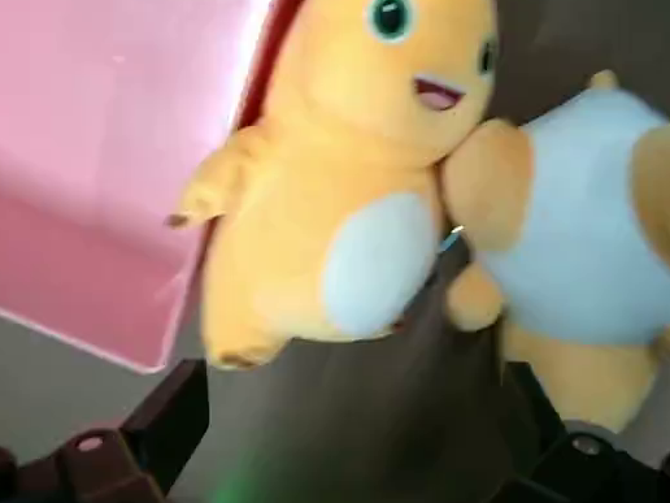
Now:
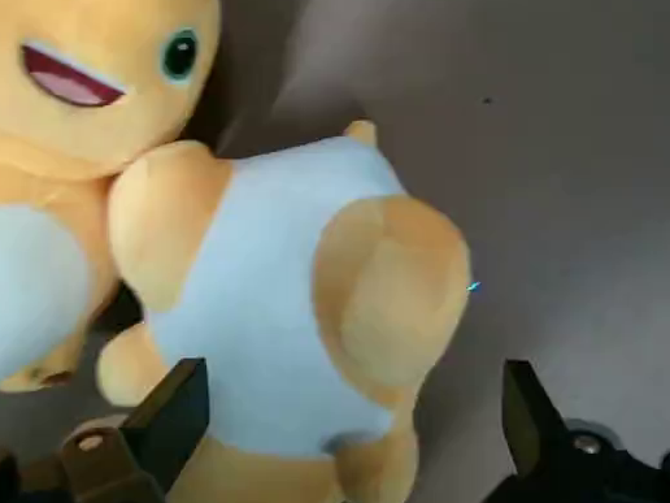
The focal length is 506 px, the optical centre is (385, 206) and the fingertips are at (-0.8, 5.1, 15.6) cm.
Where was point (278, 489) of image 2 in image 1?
[615, 371]
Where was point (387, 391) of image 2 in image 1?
out of view
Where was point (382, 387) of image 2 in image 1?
out of view
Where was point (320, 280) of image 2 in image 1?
[641, 196]
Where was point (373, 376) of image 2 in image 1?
out of view
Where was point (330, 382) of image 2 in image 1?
[655, 278]
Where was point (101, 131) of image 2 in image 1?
[450, 126]
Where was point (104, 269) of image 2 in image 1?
[442, 229]
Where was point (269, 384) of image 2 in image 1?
[603, 287]
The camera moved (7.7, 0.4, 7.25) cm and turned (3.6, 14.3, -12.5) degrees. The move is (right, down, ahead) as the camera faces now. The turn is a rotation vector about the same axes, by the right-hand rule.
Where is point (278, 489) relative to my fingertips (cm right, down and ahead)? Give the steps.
Match in image 1: (615, 371)
Lens distortion: small
Corrected for the turn = (615, 371) rotated by (-3.6, -14.3, 12.5) degrees = (439, 425)
Parallax in x = 439 - 278 = 161 px
Pixels from centre = 439 - 385 = 54 px
Depth = (focal length * move right - pixels from centre * move ahead) / parallax = (506 * 7.7 - 54 * 7.25) / 161 = (3896.2 - 391.5) / 161 = 3504.7 / 161 = 21.8 cm
Right of the camera = (x - centre x) * depth / focal length = (278 - 385) * 21.8 / 506 = -4.6 cm
Down from the camera = (y - centre y) * depth / focal length = (489 - 206) * 21.8 / 506 = 12.2 cm
Offset = (right, down, depth) - fingertips = (-4.6, 12.2, 21.8) - (-0.8, 5.1, 15.6) = (-3.8, 7.1, 6.2) cm
Between the fingers? no
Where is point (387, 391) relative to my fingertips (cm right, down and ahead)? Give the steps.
Match in image 1: out of view, so can't triangulate
Depth by eye ~ 18.9 cm
Right of the camera = (x - centre x) * depth / focal length = (387 - 385) * 18.9 / 506 = 0.1 cm
Down from the camera = (y - centre y) * depth / focal length = (391 - 206) * 18.9 / 506 = 6.9 cm
Offset = (right, down, depth) - fingertips = (0.1, 6.9, 18.9) - (-0.8, 5.1, 15.6) = (0.9, 1.8, 3.3) cm
Between the fingers? no
